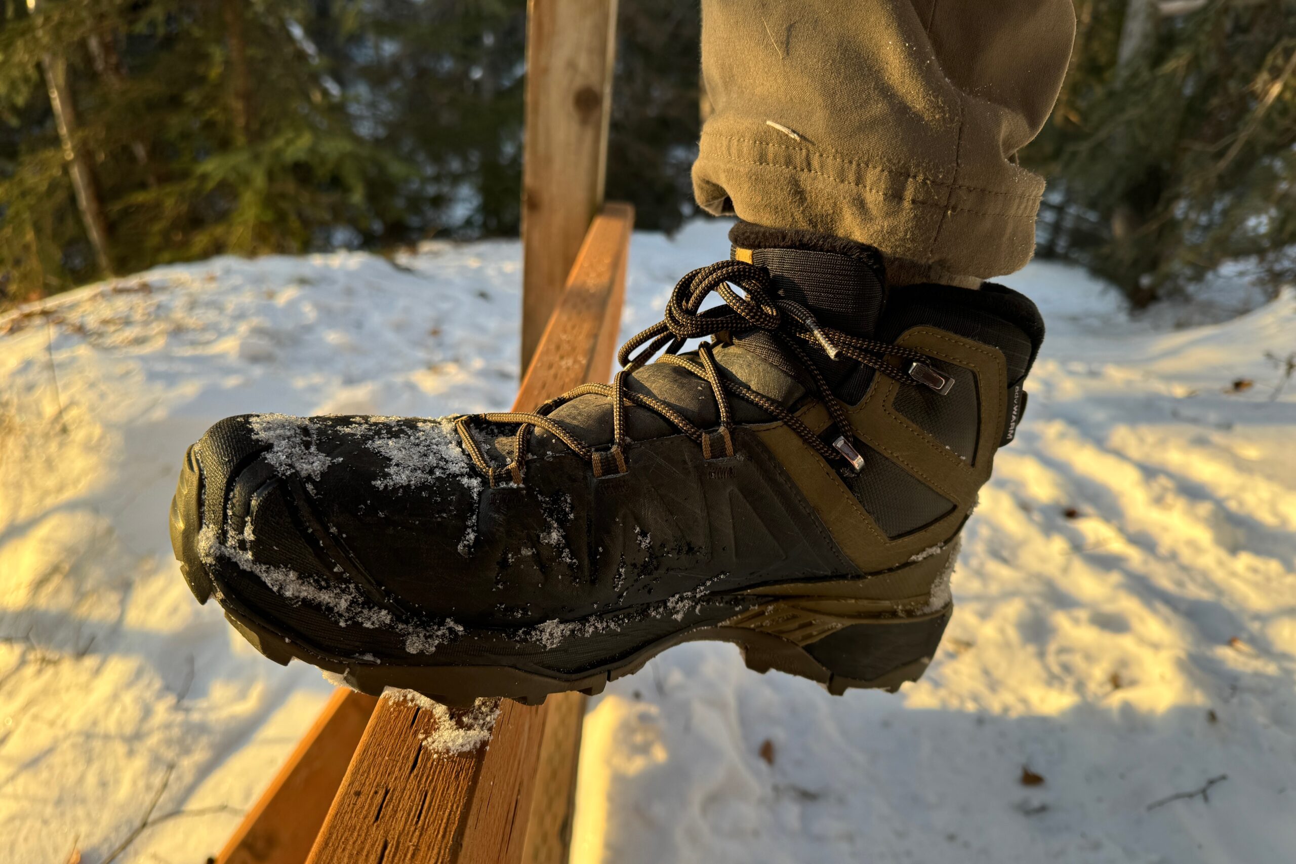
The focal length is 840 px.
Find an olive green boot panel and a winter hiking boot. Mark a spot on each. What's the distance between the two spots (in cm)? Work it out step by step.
Olive green boot panel: pixel (901, 457), depth ≈ 31.4 cm
Winter hiking boot: pixel (638, 496), depth ≈ 29.0 cm
Offset in the image plane ≈ 9.9 cm
Depth offset = 31.4 - 29.0 = 2.4 cm
Straight-line distance = sqrt(offset in the image plane^2 + depth offset^2) = sqrt(9.9^2 + 2.4^2) = 10.2 cm
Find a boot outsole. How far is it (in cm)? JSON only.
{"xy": [533, 688], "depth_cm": 28.0}
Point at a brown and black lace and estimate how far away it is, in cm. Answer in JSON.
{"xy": [705, 366], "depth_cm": 30.9}
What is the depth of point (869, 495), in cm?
31.5
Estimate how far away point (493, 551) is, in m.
0.27
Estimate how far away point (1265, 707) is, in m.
0.46
